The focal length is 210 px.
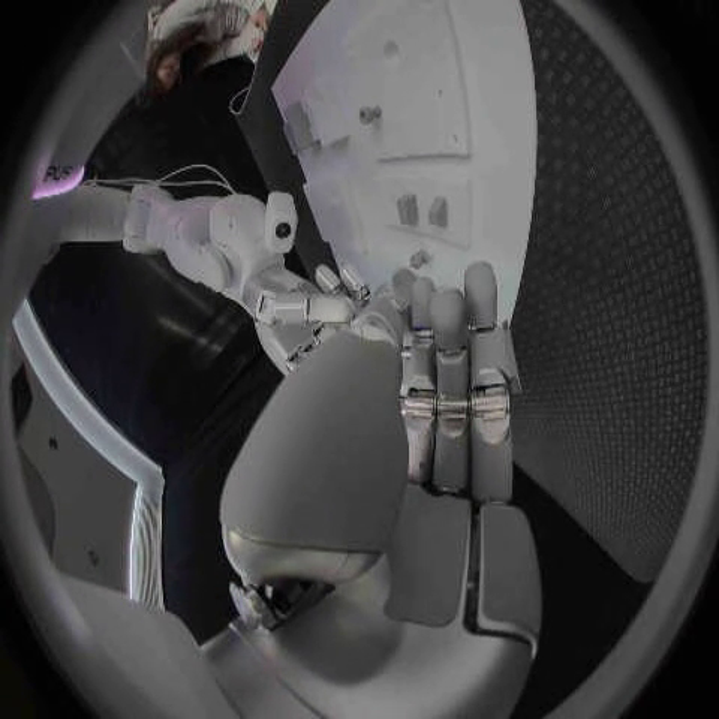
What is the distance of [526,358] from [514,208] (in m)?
0.13

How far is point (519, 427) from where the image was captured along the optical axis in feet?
0.78

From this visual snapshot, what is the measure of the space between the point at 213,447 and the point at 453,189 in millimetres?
1389

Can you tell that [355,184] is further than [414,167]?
Yes

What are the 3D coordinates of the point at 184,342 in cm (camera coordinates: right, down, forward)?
(-111.9, -9.0, 100.7)

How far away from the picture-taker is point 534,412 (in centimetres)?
19.8

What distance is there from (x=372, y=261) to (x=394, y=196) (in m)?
0.12

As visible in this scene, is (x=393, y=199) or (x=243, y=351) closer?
(x=393, y=199)

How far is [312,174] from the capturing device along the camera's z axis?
30.2 cm

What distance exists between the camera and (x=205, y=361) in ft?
3.78

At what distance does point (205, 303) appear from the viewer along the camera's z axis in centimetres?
100.5

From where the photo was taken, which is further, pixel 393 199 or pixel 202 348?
pixel 202 348

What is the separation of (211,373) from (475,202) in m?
1.59

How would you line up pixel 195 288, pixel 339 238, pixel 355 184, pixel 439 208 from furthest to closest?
pixel 195 288
pixel 339 238
pixel 355 184
pixel 439 208

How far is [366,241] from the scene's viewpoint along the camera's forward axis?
305 millimetres

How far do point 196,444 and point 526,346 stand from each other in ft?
5.27

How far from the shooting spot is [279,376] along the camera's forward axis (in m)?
1.10

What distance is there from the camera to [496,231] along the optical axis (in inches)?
5.38

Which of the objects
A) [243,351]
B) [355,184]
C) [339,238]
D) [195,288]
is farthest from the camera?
[243,351]

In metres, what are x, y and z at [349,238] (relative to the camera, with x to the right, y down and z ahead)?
(-0.019, -0.171, 0.335)

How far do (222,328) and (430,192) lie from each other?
1.38 metres

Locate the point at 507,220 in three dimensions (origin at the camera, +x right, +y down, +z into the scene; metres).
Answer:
(0.117, -0.089, 0.124)

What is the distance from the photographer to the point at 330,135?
0.19m
